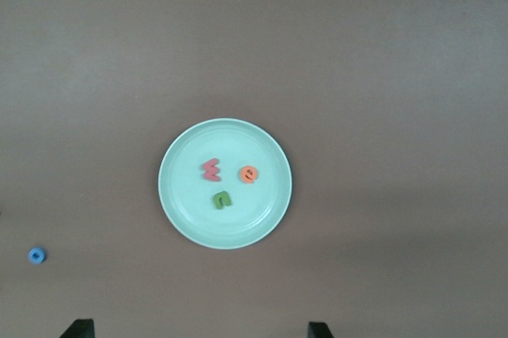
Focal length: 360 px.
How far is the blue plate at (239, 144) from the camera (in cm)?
53.9
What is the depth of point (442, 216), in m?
0.57
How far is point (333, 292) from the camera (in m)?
0.60
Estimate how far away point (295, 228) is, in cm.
58.0
